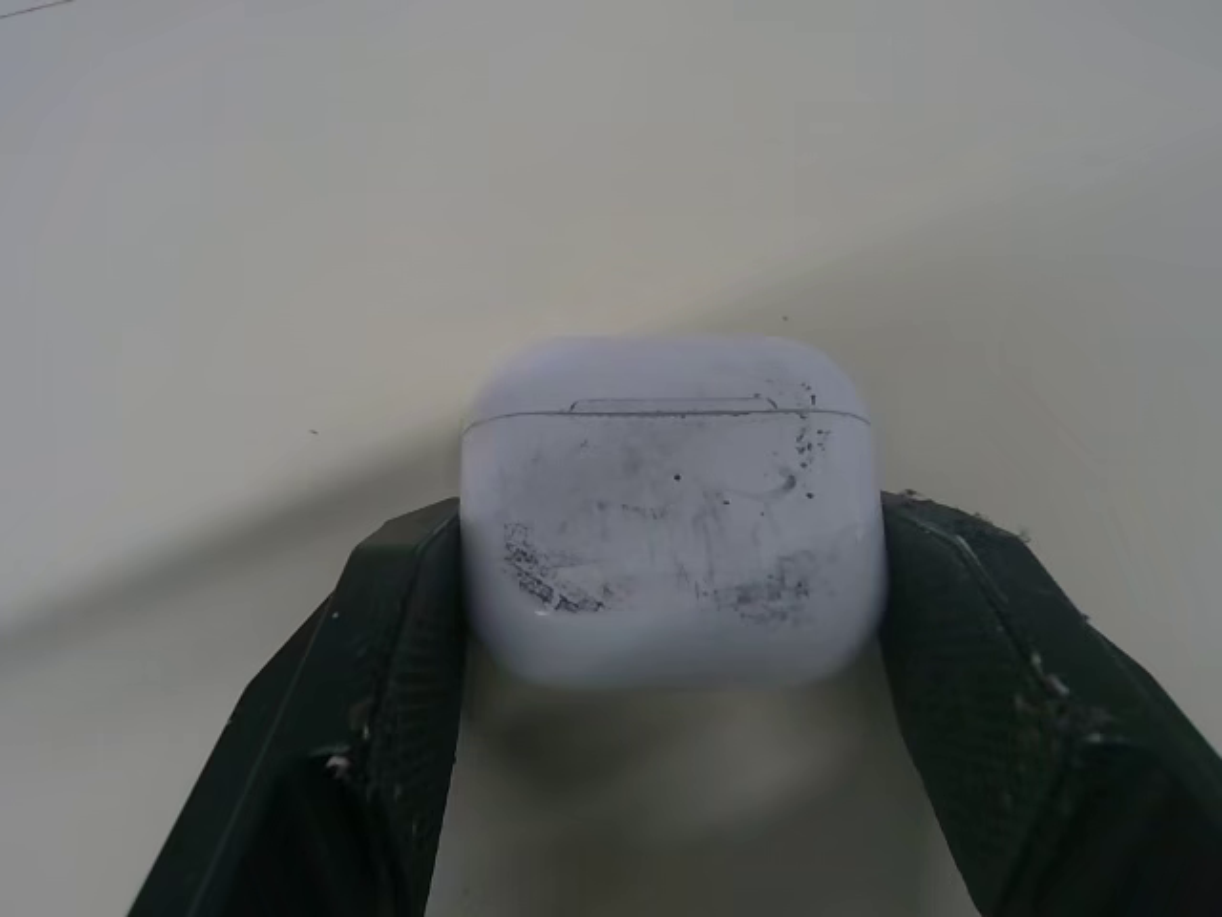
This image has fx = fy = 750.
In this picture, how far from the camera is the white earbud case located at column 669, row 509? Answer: The depth is 3.2 in.
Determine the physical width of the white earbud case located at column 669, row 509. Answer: Probably around 1.9 in.
